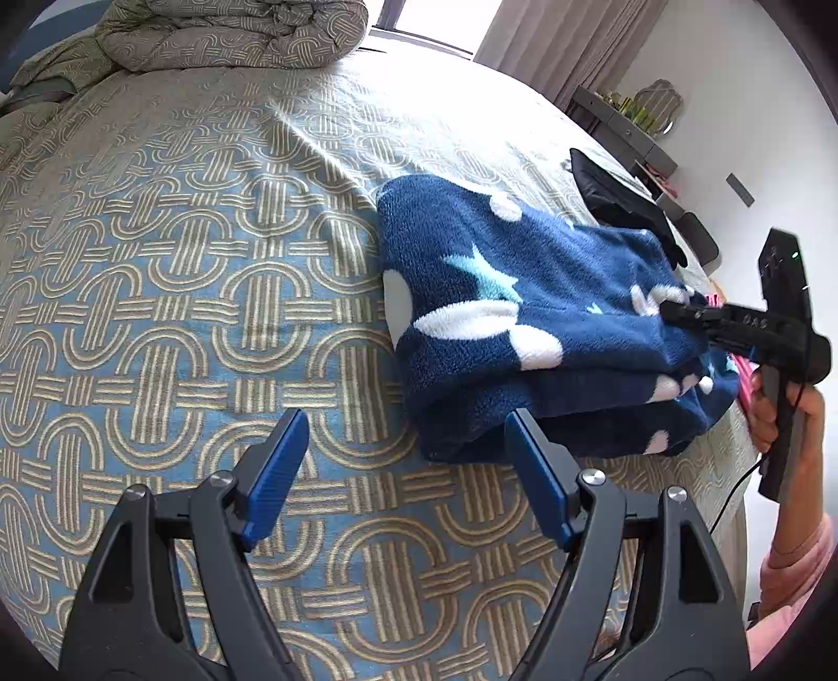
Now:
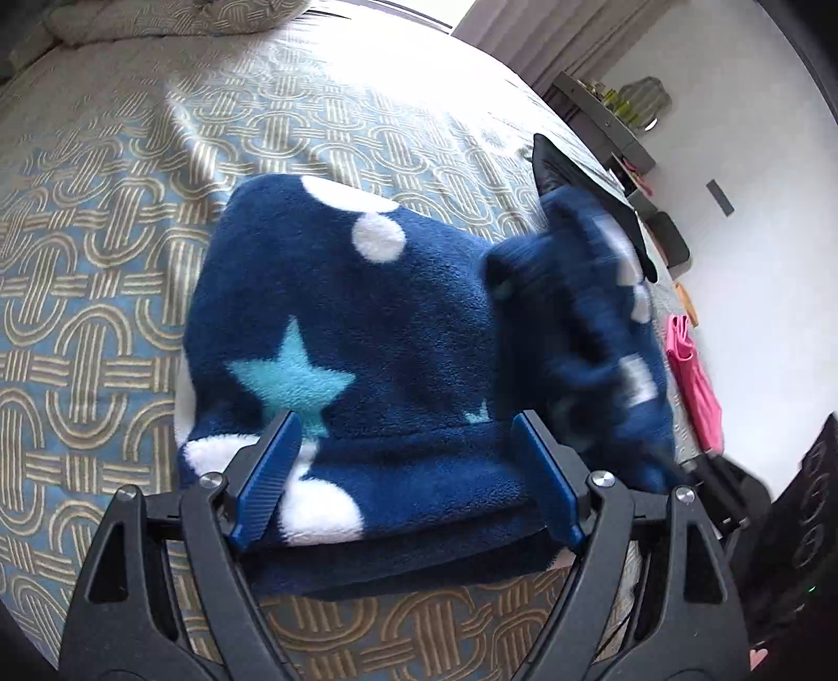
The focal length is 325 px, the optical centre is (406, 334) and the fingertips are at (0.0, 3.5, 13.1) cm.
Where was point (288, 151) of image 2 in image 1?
[398, 164]
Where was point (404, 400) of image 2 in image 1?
[549, 294]
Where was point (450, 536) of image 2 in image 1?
[603, 381]
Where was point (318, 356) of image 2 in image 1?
[494, 266]
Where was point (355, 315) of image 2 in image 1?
[506, 248]
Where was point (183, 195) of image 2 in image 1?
[325, 189]
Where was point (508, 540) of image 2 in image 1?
[634, 401]
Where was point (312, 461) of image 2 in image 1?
[518, 314]
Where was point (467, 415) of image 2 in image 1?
[588, 308]
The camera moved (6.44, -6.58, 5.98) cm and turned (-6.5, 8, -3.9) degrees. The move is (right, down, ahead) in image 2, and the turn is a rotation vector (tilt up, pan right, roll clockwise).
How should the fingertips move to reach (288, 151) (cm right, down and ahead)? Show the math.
Match in image 1: (398, 164)
Lens distortion: too large to triangulate
Estimated depth ≈ 23.3 cm
Right of the camera ≈ -10.1 cm
Down from the camera ≈ -15.7 cm
Offset = (right, down, depth) − fingertips = (-10.1, -15.7, 23.3) − (0.0, 3.5, 13.1) = (-10.1, -19.2, 10.2) cm
Between the fingers? no
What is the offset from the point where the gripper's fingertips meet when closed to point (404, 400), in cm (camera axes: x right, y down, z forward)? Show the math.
Match in image 1: (549, 294)
Lens distortion: small
With the camera's turn undone = (549, 294) rotated by (6.5, -8, 3.9) degrees = (503, 267)
Parallax in y = 267 − 400 = -133 px
Pixels from centre = 267 − 334 = -67 px
Depth = (focal length × move down − pixels from centre × move ahead) / parallax = (325 × (-6.58) − (-67) × 5.98) / (-133) = (-2138.5 − (-400.66)) / (-133) = -1737.84 / (-133) = 13.1 cm
Right of the camera = (x − centre x) × depth / focal length = (404 − 406) × 13.1 / 325 = -0.1 cm
Down from the camera = (y − centre y) × depth / focal length = (400 − 334) × 13.1 / 325 = 2.7 cm
Offset = (right, down, depth) − fingertips = (-0.1, 2.7, 13.1) − (0.0, 3.5, 13.1) = (-0.1, -0.8, 0.0) cm
Between the fingers? yes
